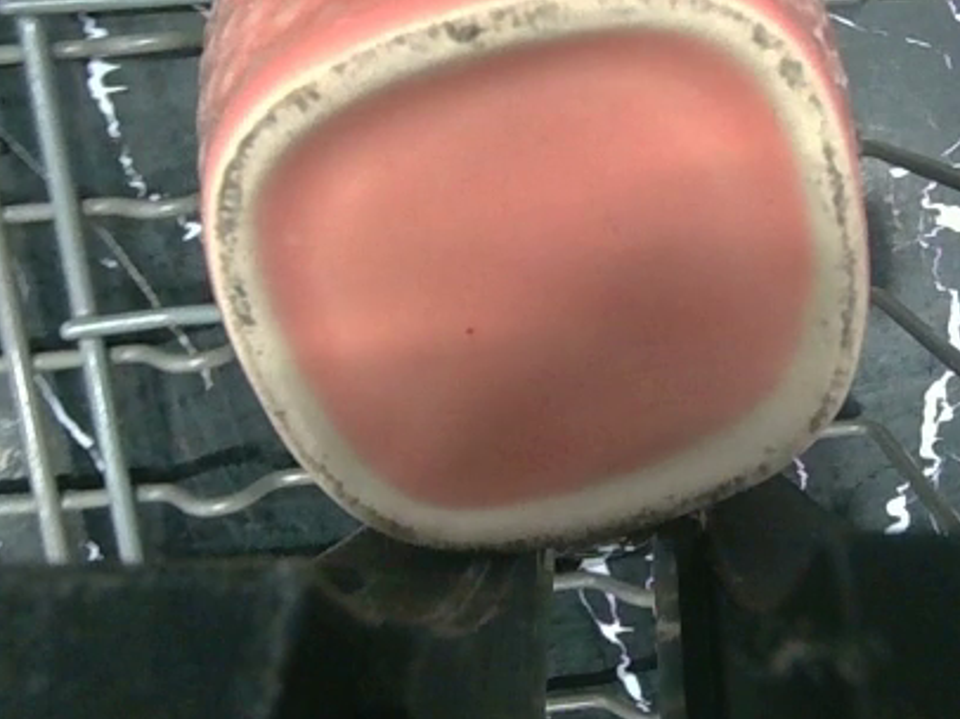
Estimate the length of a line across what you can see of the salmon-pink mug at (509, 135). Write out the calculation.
True size ≈ 4.7 cm
Edge pixels: (201, 167), (845, 102)
Apparent size = √((845 − 201)² + (167 − 102)²) = 647 px
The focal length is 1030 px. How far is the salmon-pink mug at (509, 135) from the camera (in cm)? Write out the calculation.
Distance from the camera = focal length × true size / apparent size = 1030 × 4.7 / 647 = 7.5 cm
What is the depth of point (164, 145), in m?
0.191
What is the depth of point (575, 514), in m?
0.081
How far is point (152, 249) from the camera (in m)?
0.195
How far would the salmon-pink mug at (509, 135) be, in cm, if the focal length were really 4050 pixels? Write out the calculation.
Distance from the camera = focal length × true size / apparent size = 4050 × 4.7 / 647 = 29.4 cm
